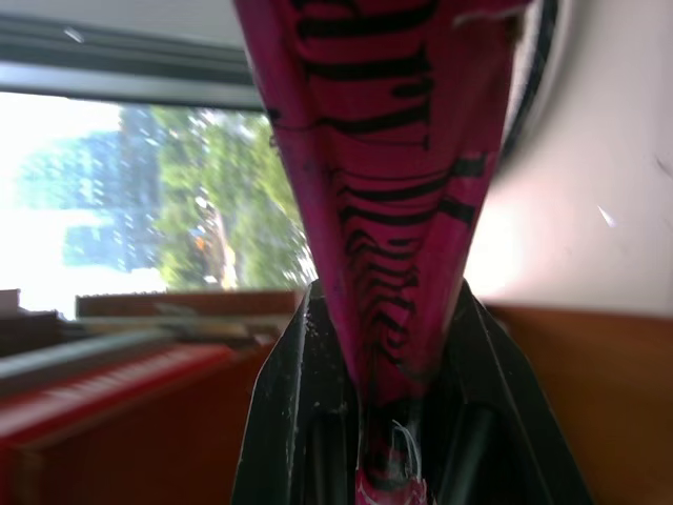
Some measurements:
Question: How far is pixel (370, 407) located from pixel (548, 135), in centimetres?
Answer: around 32.5 cm

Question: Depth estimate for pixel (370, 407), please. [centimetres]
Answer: around 6.7 cm

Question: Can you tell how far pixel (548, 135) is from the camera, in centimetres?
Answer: around 32.4 cm

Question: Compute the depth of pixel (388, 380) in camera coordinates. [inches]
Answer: around 2.5 in

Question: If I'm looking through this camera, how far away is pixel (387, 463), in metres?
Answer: around 0.070 m

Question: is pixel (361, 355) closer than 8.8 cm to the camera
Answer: yes

